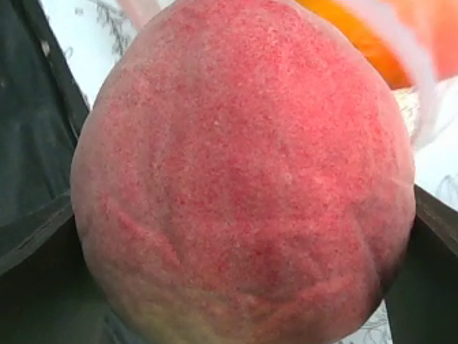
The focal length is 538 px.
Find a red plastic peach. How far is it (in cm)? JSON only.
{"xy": [239, 148], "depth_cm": 8.8}
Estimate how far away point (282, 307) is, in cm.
8.7
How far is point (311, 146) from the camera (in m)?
0.09
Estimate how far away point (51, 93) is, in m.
0.26
